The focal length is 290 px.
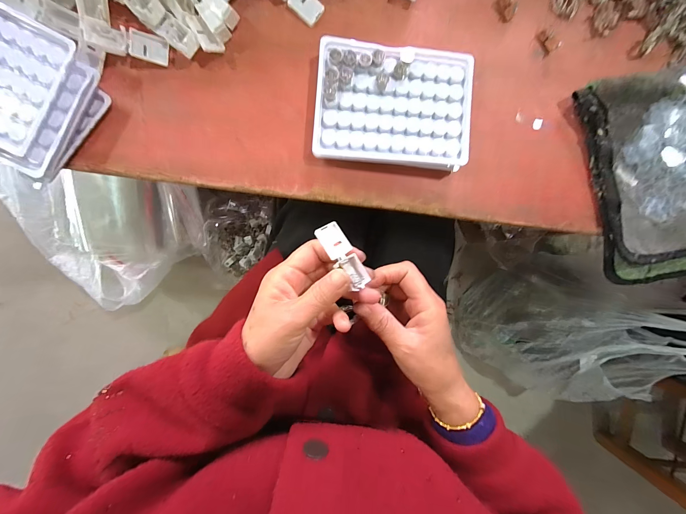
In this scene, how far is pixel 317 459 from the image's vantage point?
212 millimetres

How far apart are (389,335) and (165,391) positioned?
7.01 inches

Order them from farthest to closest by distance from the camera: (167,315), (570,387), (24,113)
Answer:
1. (167,315)
2. (570,387)
3. (24,113)

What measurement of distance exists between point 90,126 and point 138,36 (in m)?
0.083

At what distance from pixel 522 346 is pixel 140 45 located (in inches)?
32.48

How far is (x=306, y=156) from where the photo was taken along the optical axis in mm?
255

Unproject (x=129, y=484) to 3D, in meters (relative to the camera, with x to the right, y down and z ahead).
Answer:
(-0.140, 0.149, 0.188)

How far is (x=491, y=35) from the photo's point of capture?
261mm

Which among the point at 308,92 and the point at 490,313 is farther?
the point at 490,313

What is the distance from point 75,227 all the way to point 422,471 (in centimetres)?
75.3

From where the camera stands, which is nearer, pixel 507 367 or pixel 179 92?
pixel 179 92

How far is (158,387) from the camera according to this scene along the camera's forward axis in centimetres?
22.2

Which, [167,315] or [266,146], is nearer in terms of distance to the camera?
[266,146]

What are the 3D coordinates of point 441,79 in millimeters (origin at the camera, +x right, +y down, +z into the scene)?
(84, -151, 246)

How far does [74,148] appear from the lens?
0.238m

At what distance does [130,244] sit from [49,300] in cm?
35.3

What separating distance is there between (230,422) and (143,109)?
0.866 ft

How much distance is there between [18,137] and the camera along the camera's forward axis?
0.220 m

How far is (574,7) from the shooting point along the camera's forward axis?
0.857ft

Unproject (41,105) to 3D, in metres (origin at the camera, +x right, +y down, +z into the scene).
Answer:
(-0.229, -0.115, 0.219)

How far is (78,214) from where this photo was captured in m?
0.594

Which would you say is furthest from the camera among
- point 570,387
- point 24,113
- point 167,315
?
point 167,315

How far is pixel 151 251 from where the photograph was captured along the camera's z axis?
0.635 meters
